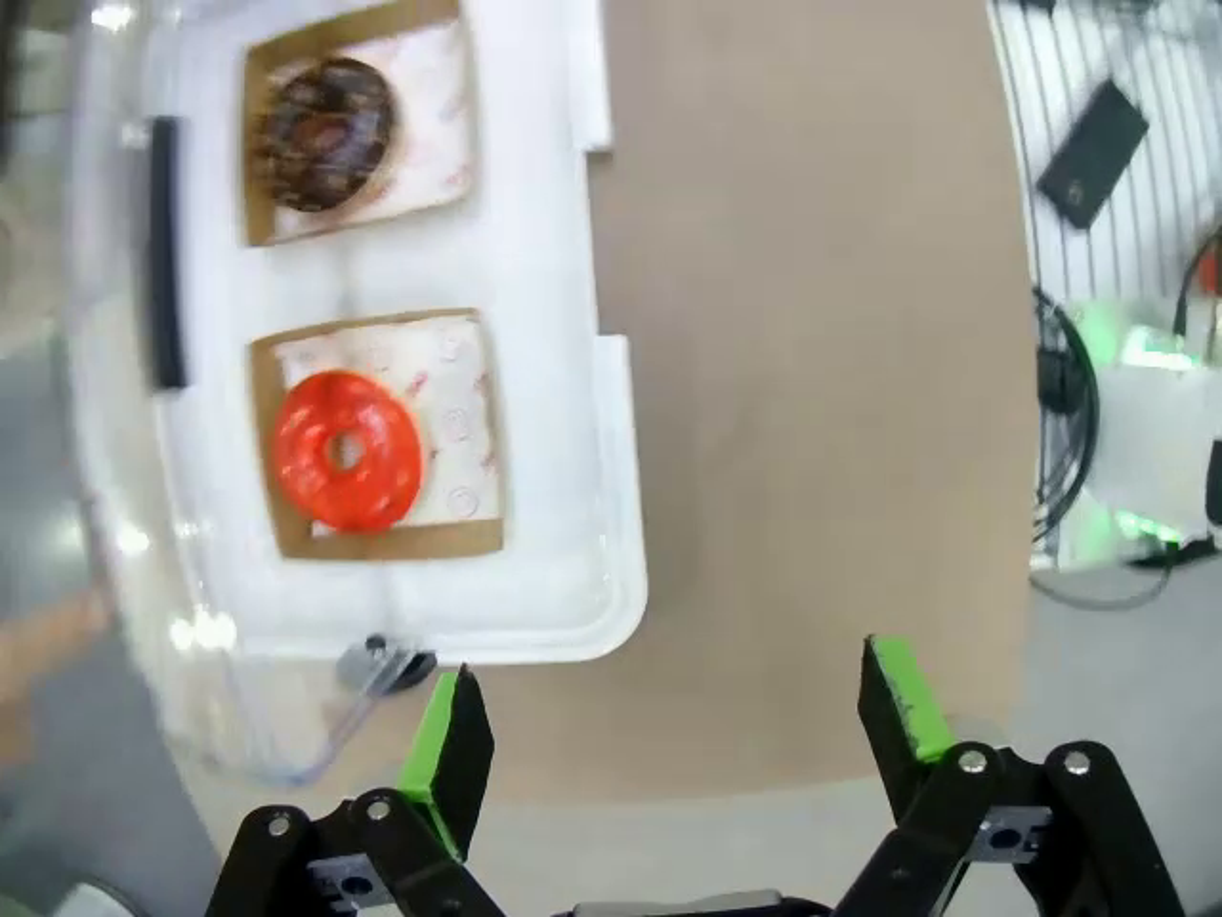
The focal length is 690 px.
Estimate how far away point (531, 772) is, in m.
0.438
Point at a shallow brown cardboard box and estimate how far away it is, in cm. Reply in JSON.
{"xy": [464, 539], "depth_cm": 38.5}
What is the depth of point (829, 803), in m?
0.595
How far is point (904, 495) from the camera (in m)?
0.383
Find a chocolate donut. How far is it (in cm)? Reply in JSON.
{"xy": [329, 125], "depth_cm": 32.7}
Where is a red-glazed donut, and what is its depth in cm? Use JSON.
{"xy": [371, 495], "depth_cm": 35.9}
